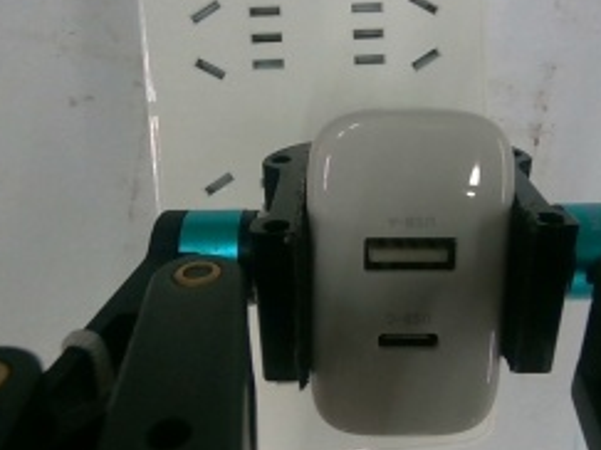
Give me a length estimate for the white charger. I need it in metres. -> close to 0.060 m
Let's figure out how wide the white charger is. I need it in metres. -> 0.033 m
